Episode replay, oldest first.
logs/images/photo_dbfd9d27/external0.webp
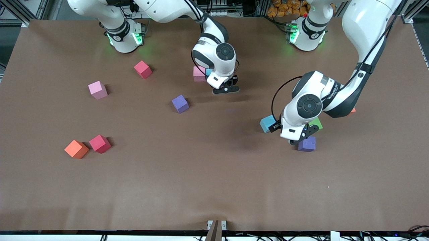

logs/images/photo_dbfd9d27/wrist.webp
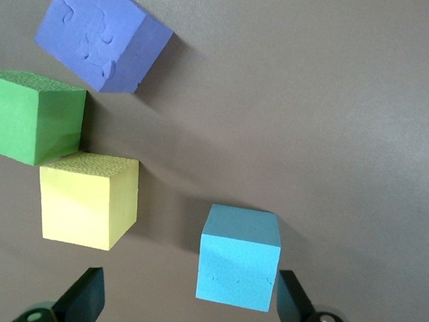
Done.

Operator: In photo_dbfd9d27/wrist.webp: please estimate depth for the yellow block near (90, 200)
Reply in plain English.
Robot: That's 23.1cm.
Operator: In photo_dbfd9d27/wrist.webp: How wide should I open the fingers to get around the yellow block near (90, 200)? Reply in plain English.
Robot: Just about 8.1cm.
